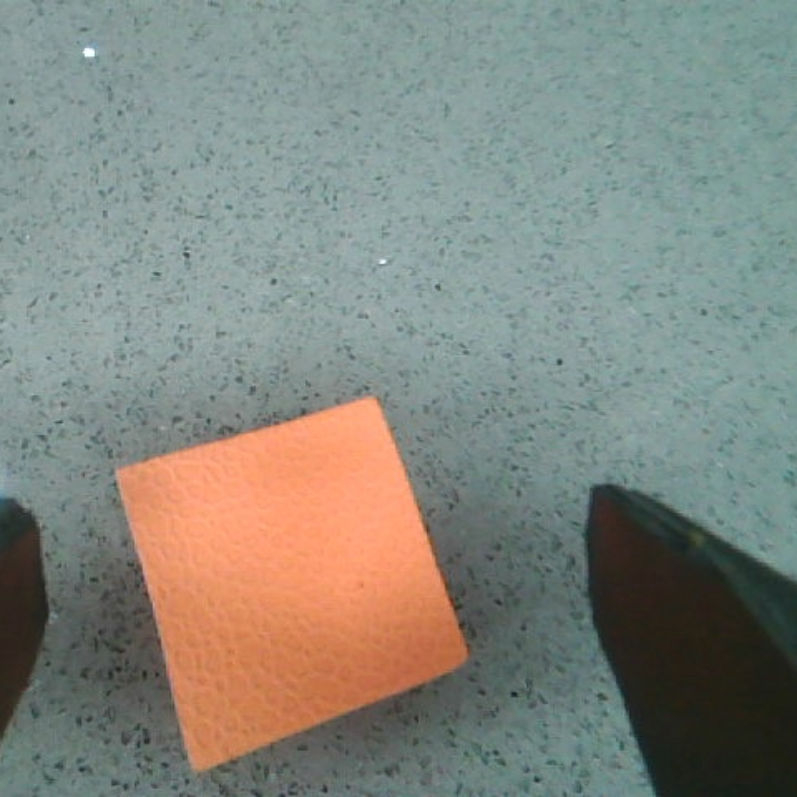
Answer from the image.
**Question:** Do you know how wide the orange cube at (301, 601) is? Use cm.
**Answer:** roughly 5.8 centimetres

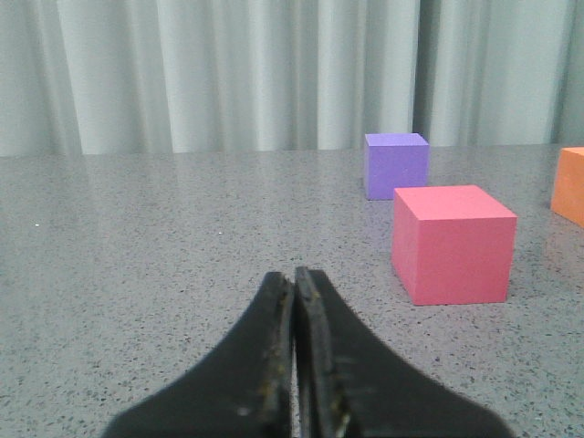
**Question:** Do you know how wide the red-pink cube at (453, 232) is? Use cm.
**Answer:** roughly 8.0 centimetres

